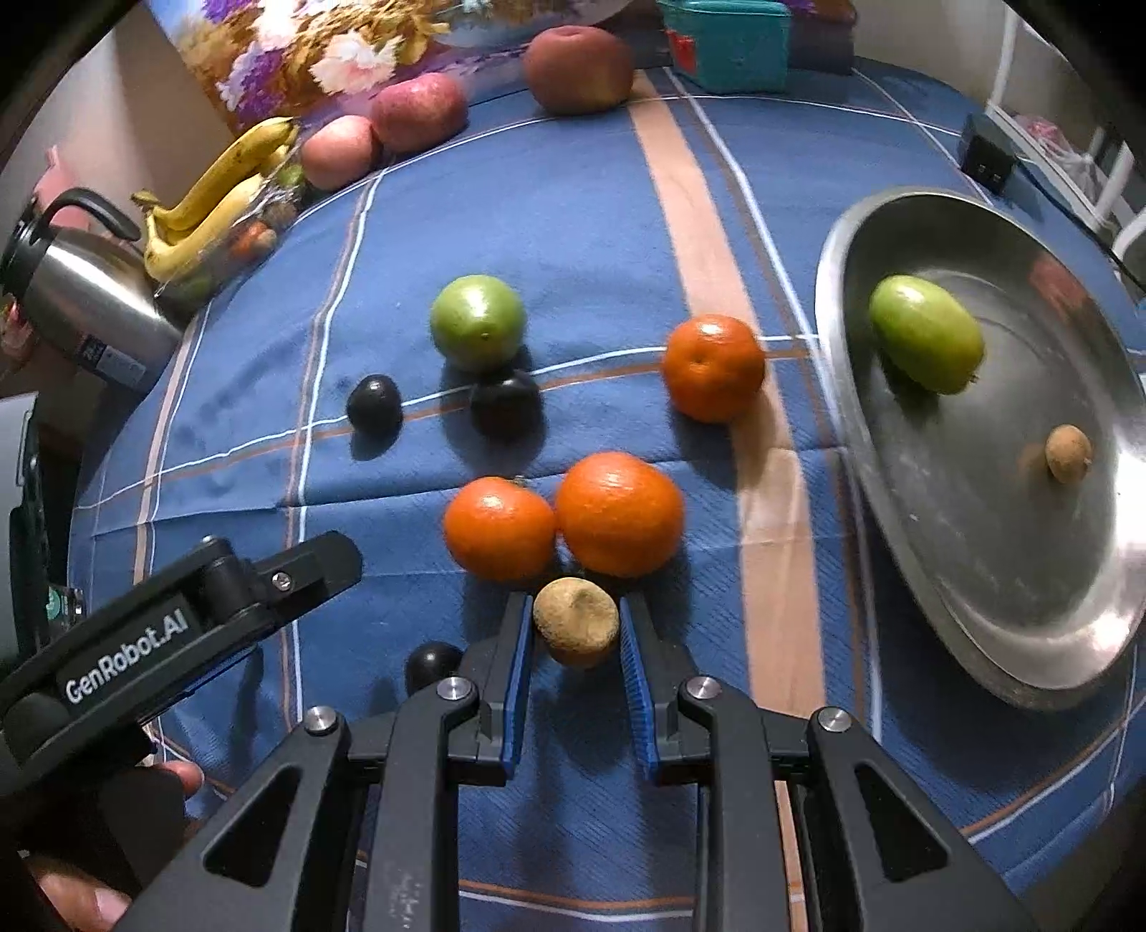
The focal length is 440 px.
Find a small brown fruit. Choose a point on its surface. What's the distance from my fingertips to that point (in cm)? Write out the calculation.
Where the fingertips would meet: pixel (574, 614), depth ≈ 12.9 cm
Small brown fruit: pixel (575, 621), depth ≈ 11.5 cm
Forward = object depth - fingertip depth = 11.5 - 12.9 = -1.4 cm
Right of the fingertips ≈ 0.0 cm
Down from the fingertips ≈ -0.2 cm
Straight-line distance = √(forward² + right² + down²) = √((-1.4)² + 0.0² + (-0.2)²) = 1.4 cm
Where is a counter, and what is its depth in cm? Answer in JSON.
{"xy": [574, 216], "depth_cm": 18.8}
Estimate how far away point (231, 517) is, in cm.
19.8
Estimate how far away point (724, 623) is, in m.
0.132
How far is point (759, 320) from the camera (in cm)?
15.4
